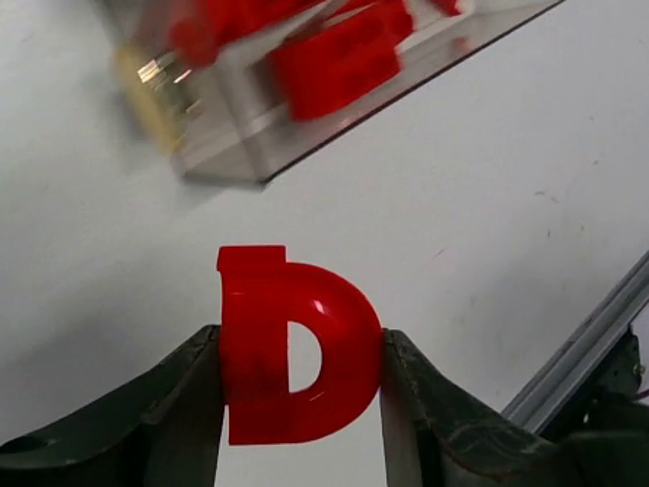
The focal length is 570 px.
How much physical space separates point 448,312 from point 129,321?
21.5 cm

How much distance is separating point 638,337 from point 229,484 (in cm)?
46.3

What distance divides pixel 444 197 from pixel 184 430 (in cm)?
28.5

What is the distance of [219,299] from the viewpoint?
0.881 feet

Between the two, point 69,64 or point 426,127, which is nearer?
point 69,64

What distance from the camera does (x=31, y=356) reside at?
0.716 ft

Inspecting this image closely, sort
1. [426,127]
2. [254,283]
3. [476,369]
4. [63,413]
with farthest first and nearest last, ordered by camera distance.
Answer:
1. [476,369]
2. [426,127]
3. [63,413]
4. [254,283]

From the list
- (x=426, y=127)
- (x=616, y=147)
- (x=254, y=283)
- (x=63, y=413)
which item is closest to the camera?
(x=254, y=283)

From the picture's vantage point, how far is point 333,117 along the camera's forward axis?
0.244m

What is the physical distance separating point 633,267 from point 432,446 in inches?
21.84

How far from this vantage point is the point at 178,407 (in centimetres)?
9.7

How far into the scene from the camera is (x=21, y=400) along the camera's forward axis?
218mm

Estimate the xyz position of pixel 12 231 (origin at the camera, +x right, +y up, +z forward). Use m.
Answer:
(-0.115, 0.004, 0.210)

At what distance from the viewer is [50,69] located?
212 mm

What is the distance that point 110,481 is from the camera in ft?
0.221

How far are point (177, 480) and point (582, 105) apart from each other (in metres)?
0.445

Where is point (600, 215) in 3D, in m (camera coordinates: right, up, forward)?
(0.237, 0.024, 0.492)

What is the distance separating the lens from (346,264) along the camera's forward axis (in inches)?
12.45

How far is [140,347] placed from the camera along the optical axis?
0.247 meters

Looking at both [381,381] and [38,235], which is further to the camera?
[38,235]

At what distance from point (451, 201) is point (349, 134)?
0.095 m

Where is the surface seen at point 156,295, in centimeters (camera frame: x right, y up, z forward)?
(-7.3, -2.3, 24.8)

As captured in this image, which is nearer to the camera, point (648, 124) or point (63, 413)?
point (63, 413)
